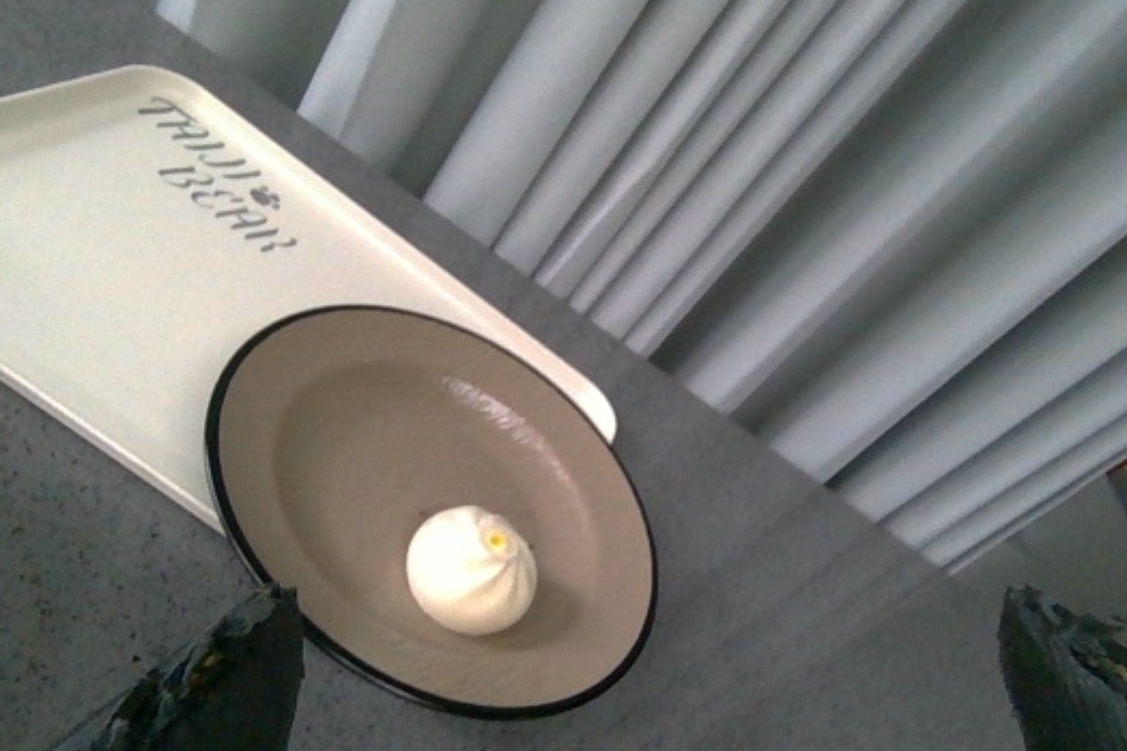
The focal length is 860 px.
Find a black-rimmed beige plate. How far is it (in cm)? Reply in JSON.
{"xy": [360, 420], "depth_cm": 42.0}
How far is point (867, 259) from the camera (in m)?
0.582
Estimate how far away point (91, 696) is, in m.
0.291
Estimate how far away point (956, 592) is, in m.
0.688
